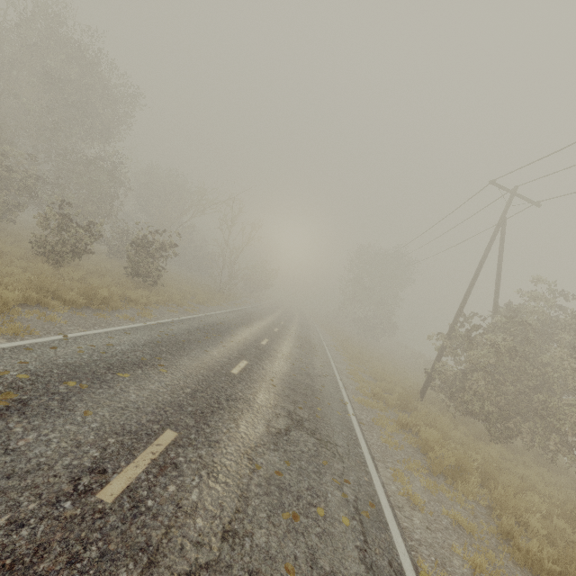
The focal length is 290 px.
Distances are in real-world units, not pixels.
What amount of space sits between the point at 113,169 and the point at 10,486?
915 inches

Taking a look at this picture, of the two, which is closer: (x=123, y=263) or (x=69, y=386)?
(x=69, y=386)

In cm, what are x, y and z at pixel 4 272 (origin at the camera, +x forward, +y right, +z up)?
(949, -936, 52)

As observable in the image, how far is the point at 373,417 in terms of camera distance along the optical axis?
964cm

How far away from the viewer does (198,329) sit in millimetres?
11195

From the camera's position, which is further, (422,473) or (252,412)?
(422,473)

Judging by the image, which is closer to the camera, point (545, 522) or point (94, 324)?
point (545, 522)

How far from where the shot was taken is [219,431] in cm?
488

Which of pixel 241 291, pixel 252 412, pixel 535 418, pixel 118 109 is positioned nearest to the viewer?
pixel 252 412

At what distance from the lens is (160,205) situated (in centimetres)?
3466

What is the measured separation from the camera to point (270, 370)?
31.0 ft

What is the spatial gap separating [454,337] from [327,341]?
37.3 feet

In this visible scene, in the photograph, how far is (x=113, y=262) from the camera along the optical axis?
2020 centimetres

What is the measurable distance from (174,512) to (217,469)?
3.06ft

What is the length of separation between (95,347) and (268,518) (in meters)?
5.17

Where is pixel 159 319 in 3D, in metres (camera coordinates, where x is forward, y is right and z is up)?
(11.46, -5.10, -1.24)

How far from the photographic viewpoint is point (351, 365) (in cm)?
1747

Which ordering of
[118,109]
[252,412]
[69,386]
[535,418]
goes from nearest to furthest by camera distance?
[69,386] → [252,412] → [535,418] → [118,109]

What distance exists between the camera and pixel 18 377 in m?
4.38

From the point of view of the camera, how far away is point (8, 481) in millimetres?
2736

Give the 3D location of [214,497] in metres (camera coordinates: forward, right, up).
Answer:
(3.49, -0.89, -2.53)

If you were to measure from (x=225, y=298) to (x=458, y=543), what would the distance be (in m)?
24.4

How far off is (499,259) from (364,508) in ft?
50.0
